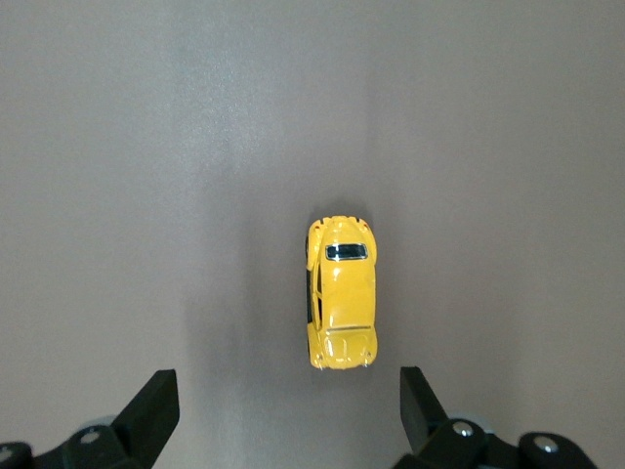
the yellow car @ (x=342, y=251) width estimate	0.044 m
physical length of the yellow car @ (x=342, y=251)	0.104 m
